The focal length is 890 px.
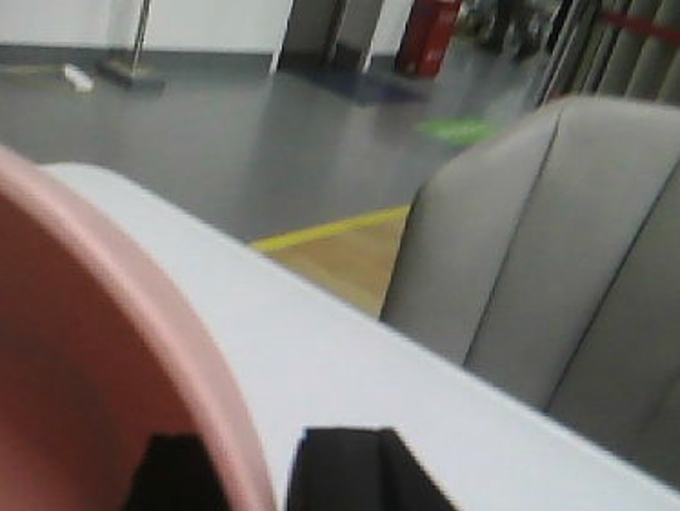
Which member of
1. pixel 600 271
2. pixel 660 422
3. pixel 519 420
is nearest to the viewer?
pixel 519 420

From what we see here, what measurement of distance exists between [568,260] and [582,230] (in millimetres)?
41

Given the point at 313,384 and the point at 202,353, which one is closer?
the point at 202,353

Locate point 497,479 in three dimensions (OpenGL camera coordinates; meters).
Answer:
(0.096, -0.138, -0.568)

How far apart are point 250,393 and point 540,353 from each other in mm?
653

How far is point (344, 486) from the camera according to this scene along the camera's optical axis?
101 millimetres

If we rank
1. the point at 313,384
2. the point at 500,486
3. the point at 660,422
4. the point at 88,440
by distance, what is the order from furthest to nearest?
the point at 660,422
the point at 313,384
the point at 500,486
the point at 88,440

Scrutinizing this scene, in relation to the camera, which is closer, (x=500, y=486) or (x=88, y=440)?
(x=88, y=440)

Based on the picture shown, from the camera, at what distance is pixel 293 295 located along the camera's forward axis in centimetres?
71.1

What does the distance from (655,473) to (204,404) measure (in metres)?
1.038

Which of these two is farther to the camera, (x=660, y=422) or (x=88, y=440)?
(x=660, y=422)

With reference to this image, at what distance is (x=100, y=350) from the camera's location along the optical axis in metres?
0.130

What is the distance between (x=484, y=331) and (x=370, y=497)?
1.075 metres

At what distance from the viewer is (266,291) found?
70.4 cm

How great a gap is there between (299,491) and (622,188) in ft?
3.522

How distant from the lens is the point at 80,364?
5.30 inches

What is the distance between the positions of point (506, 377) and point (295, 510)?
43.05 inches

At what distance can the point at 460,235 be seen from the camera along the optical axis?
3.648 ft

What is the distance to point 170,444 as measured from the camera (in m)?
0.106

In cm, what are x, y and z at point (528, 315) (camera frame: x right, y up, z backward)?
(23.2, -7.4, -114.2)

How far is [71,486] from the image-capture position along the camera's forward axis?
144 mm

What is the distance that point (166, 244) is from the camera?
28.75 inches

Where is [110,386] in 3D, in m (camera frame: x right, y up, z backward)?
(-0.035, -0.020, -0.133)
